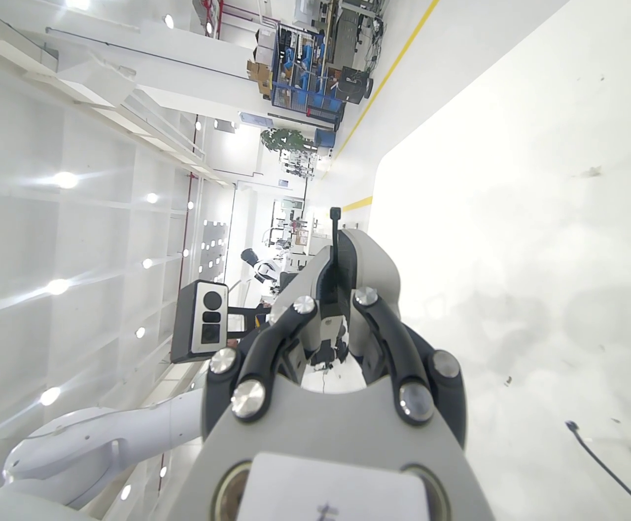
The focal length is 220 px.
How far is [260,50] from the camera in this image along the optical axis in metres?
3.946

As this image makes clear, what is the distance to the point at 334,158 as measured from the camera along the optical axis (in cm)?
472.5

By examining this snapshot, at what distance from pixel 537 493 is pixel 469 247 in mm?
232

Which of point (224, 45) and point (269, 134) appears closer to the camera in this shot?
point (224, 45)

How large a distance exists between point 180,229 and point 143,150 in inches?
87.08

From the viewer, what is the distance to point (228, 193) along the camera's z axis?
7.073 m

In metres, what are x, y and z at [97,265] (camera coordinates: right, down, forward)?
(-4.546, 0.422, 4.222)

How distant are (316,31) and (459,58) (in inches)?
111.50

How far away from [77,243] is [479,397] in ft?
19.484

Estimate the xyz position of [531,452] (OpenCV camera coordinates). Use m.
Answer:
(0.174, 0.185, 0.193)

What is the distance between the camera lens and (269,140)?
5313 millimetres

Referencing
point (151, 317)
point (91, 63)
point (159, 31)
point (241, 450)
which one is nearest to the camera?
point (241, 450)

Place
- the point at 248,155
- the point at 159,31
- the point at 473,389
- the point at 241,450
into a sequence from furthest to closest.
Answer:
the point at 248,155
the point at 159,31
the point at 473,389
the point at 241,450

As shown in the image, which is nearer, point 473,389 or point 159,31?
point 473,389

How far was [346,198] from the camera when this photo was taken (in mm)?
3490

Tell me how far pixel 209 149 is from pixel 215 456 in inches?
319.34

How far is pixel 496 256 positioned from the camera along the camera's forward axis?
25.1 cm

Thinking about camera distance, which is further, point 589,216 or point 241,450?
point 589,216

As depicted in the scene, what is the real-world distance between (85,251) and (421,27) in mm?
6034

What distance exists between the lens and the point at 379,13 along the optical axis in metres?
2.939

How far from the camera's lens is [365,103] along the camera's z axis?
10.460 ft

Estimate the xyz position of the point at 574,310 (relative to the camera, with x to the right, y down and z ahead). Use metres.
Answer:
(0.196, 0.054, 0.179)

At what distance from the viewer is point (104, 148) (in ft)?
14.344
